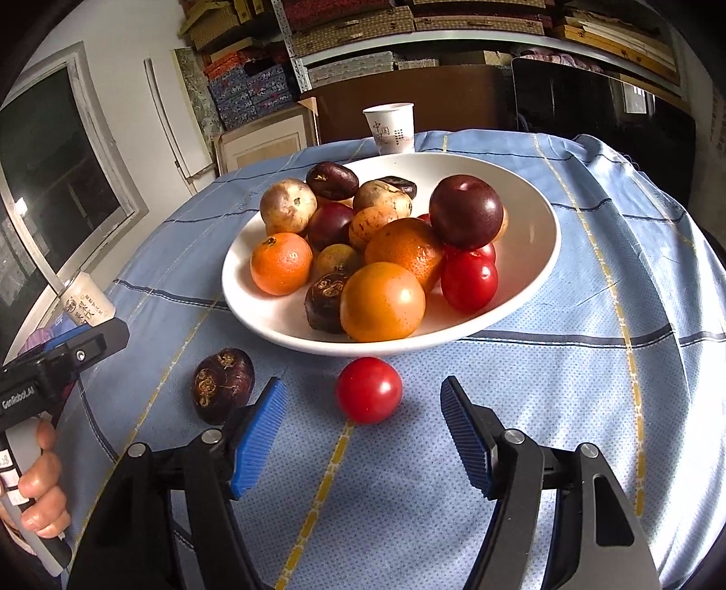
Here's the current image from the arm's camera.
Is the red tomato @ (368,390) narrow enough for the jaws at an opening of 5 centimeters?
yes
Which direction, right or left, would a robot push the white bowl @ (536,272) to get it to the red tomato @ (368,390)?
left
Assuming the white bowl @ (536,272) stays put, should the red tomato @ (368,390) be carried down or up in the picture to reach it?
up
